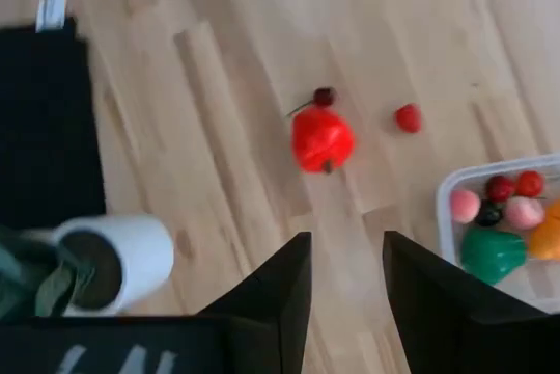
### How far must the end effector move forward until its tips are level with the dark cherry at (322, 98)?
Approximately 9.6 inches

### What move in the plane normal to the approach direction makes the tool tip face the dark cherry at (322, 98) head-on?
Left by 0.4 inches and up by 0.9 inches

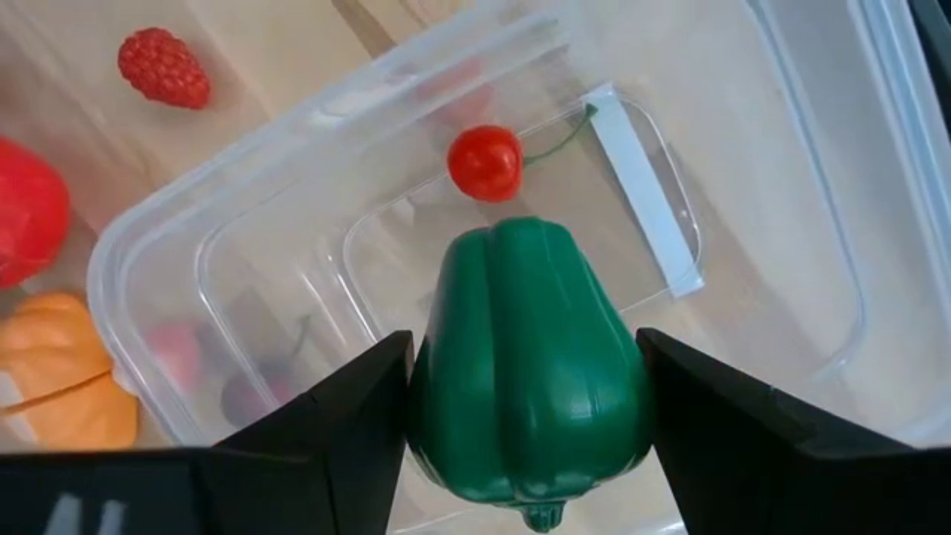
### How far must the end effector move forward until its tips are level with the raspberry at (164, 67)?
Approximately 3.1 inches

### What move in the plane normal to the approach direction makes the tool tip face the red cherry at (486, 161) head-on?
Left by 0.4 inches and up by 1.3 inches

